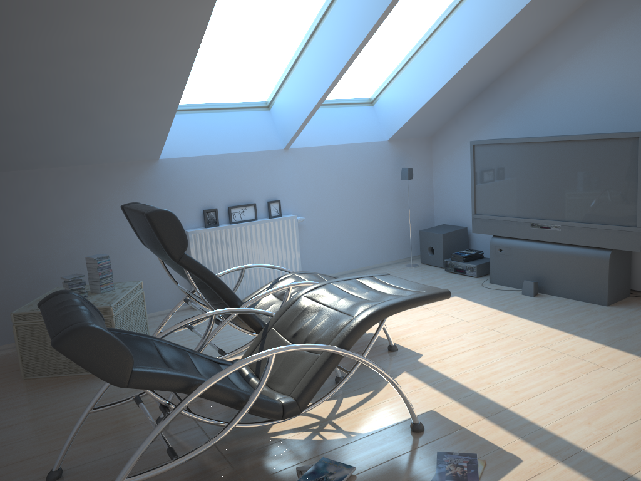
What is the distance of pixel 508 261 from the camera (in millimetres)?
5468

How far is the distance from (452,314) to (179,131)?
3127 mm

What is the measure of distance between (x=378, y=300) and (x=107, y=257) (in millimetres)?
2467

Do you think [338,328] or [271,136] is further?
[271,136]

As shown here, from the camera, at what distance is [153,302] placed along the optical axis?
5.39 m

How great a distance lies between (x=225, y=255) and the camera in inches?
220

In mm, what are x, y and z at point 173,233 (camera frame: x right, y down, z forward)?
(-845, -41, 3195)

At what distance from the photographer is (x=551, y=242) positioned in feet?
16.8

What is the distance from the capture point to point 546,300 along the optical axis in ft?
16.4

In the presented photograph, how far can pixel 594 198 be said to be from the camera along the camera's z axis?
472 cm

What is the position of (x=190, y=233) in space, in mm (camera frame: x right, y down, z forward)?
(-1256, -70, 5367)

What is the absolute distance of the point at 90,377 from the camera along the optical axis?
4.02m

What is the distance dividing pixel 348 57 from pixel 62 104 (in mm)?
2258

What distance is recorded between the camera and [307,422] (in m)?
3.16

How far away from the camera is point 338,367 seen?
9.44 ft

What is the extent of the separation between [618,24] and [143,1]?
3.90 m

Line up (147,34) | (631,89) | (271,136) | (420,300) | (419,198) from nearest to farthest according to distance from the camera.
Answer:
(420,300) < (147,34) < (631,89) < (271,136) < (419,198)

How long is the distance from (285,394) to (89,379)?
1962 mm

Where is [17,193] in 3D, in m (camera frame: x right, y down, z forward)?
(-2.56, -0.40, 4.69)

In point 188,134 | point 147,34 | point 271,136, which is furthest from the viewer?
point 271,136

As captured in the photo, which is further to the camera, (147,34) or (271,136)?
(271,136)

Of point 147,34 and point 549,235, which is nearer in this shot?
point 147,34

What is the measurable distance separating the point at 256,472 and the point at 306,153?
3.95m
